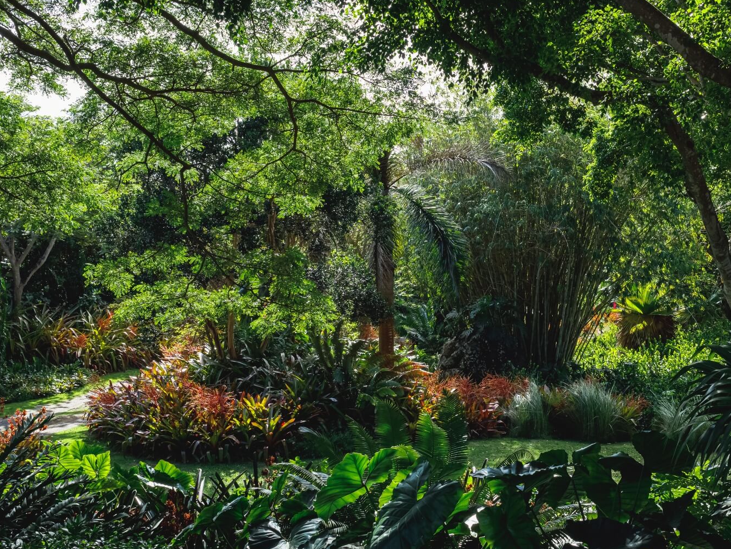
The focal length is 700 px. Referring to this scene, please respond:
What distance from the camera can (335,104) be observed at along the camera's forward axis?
8935 mm

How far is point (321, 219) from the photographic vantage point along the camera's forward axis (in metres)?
12.6

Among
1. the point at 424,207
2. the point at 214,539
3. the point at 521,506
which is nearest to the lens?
the point at 521,506

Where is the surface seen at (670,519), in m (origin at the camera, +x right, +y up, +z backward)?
(1.62, -1.30, -3.58)

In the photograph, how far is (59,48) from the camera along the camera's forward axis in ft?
29.5

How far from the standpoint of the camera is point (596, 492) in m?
3.89

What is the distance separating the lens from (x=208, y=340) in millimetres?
12373

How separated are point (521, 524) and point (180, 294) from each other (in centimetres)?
731

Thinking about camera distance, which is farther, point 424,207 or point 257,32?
point 424,207

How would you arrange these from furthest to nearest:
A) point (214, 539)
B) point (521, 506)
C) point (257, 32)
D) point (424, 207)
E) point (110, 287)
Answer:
point (424, 207)
point (110, 287)
point (257, 32)
point (214, 539)
point (521, 506)

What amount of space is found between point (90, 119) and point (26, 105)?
131 cm

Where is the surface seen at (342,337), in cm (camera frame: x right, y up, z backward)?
(-41, -116, -1283)

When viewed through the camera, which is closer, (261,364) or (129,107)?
(129,107)

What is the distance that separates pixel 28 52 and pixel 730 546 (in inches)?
307

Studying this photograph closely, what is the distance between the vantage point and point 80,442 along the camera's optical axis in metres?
6.09

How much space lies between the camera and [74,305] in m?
19.8

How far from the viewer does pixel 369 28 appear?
8034 mm

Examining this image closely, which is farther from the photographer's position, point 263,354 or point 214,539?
point 263,354

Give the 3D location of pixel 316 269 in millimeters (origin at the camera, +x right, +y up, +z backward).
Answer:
(-833, 96, -12221)

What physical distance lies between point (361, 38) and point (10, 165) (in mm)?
4333

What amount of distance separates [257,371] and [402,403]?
2.31 metres

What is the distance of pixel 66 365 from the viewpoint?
51.7 feet

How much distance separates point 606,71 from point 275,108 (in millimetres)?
4104
